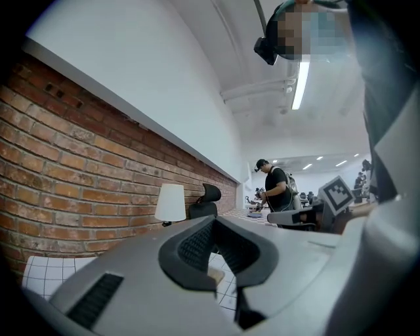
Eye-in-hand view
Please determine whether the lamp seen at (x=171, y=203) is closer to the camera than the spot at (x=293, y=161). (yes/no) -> Yes.
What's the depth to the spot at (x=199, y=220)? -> 9.6 centimetres.
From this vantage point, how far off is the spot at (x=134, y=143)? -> 46.5 centimetres.
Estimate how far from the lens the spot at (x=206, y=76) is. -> 105.7 centimetres.
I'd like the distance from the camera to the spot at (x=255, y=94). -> 144.4 centimetres.
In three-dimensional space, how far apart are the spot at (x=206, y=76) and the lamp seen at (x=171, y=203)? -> 152.5 centimetres.
